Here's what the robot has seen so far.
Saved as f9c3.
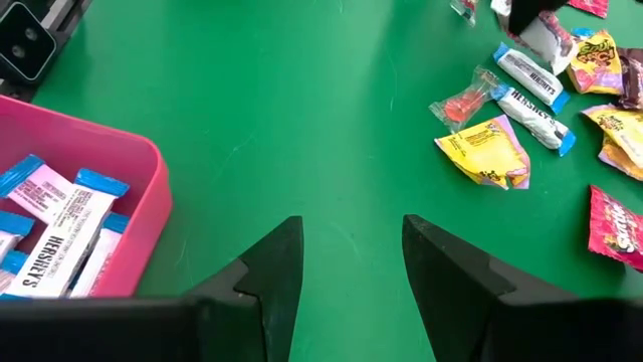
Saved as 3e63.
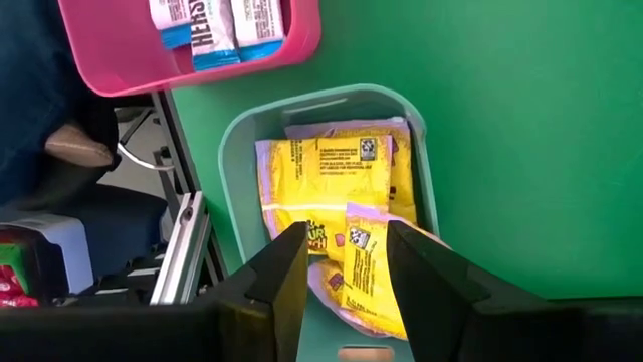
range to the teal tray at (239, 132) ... 16.8 cm
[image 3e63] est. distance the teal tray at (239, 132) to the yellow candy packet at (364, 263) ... 9.6 cm
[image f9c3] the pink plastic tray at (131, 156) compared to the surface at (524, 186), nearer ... the pink plastic tray at (131, 156)
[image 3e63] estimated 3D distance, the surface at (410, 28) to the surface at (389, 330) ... 16.8 cm
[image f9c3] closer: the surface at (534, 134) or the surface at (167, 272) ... the surface at (167, 272)
